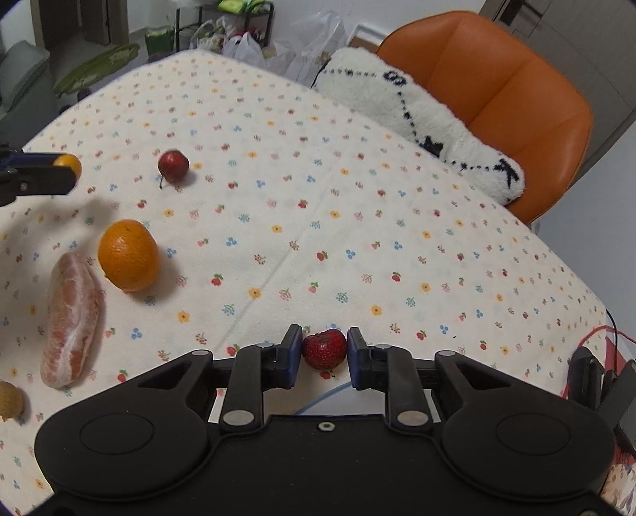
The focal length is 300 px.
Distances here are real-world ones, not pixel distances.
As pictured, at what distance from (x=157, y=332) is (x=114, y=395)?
113 mm

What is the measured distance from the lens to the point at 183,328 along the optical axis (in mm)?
160

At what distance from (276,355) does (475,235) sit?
0.233 metres

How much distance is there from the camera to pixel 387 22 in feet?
3.512

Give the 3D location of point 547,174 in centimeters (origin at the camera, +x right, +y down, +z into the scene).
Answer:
(37.3, -14.9, 38.5)

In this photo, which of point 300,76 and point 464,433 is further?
point 300,76

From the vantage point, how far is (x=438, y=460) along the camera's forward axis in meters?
0.043

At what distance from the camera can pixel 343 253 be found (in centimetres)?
21.2

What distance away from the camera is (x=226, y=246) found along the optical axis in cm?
19.2

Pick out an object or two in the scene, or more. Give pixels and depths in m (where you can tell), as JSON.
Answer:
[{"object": "strawberry", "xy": [324, 349], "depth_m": 0.138}, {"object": "peeled pink citrus segment", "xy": [72, 322]}, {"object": "brown kiwi", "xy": [10, 399]}]

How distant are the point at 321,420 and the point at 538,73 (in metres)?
0.666

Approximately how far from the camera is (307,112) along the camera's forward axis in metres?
0.283

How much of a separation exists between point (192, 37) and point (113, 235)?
5.728ft

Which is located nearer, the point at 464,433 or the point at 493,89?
the point at 464,433

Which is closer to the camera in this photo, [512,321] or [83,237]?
[83,237]

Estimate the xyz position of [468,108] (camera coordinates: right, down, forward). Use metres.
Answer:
(0.297, -0.321, 0.510)

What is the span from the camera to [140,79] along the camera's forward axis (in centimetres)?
25.8

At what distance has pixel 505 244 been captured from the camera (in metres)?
0.269
